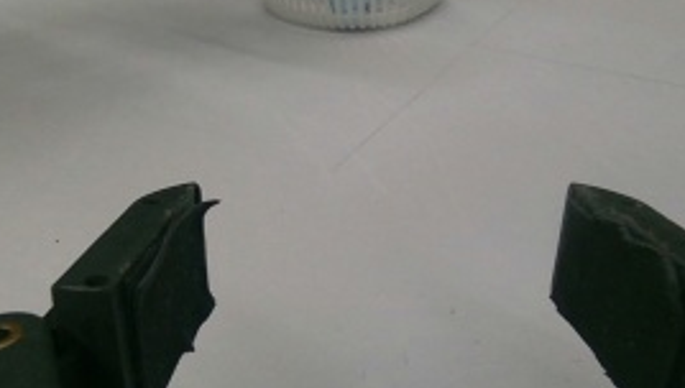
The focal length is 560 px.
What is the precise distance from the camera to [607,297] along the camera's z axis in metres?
0.09

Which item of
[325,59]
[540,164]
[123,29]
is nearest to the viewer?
[540,164]

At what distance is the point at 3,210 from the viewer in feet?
0.75

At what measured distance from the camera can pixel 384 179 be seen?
0.23 m

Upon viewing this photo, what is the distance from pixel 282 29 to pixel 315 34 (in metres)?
0.03

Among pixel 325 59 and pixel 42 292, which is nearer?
pixel 42 292

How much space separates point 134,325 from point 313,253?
12.8cm

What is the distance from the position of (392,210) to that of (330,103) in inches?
3.34

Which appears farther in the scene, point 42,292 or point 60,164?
point 60,164

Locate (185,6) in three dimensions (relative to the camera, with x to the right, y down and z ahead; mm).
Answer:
(-111, -133, 395)

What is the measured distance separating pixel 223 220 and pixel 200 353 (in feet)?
0.20

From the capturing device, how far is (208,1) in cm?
39.7

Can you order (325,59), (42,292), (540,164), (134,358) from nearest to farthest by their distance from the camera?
(134,358) → (42,292) → (540,164) → (325,59)

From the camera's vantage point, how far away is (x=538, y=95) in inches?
10.49

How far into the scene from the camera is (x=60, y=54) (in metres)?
0.35

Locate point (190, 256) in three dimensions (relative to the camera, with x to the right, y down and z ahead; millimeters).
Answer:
(-24, 10, 87)

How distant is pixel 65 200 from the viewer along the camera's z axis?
0.756 feet

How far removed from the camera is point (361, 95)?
277mm

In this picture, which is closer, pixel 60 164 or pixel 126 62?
pixel 60 164

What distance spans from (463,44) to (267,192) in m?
0.16

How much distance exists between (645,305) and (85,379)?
76mm

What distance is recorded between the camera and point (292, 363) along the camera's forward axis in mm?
162

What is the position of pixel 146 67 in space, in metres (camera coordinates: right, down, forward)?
(-0.113, -0.073, 0.322)
